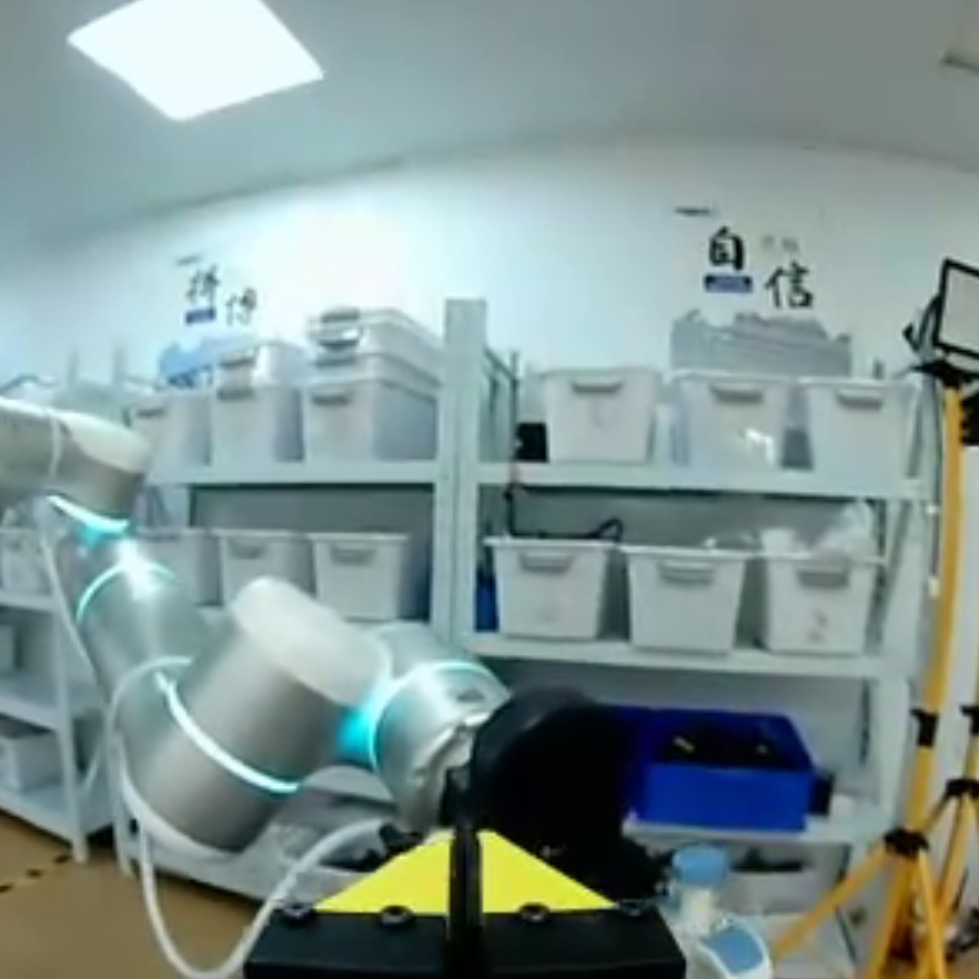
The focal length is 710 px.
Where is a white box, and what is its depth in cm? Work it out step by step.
Position in the image: (680, 591)
Edges: (630, 595), (737, 602)
Size in pixels = sqrt((737 - 630)^2 + (602 - 595)^2) = 107 px
Physical size ≈ 24.3 cm
Depth = focal length * physical size / size in pixels = 710 * 24.3 / 107 = 161.2 cm
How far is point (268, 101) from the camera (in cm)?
189.1
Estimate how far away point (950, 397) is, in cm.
126.2
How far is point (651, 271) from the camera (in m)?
2.08
